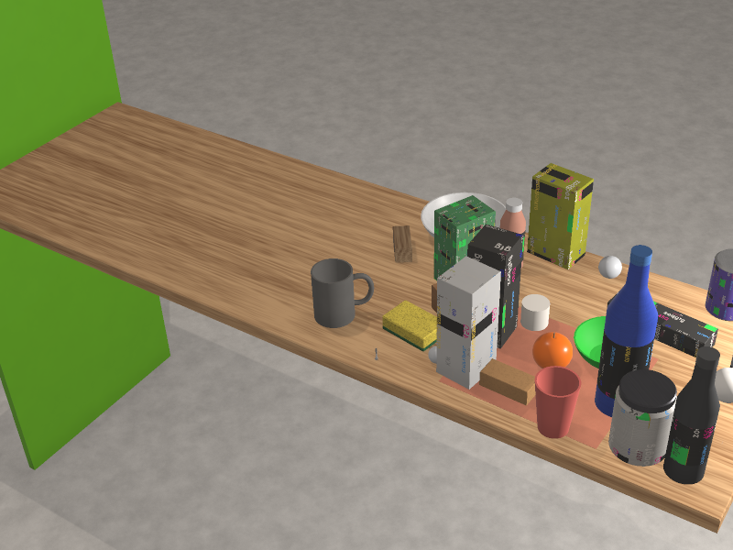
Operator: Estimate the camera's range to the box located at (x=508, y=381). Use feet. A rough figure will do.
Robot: 6 ft
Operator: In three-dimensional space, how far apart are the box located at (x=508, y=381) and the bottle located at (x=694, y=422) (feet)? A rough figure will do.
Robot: 1 ft
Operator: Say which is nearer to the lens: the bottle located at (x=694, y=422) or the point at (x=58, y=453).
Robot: the bottle located at (x=694, y=422)
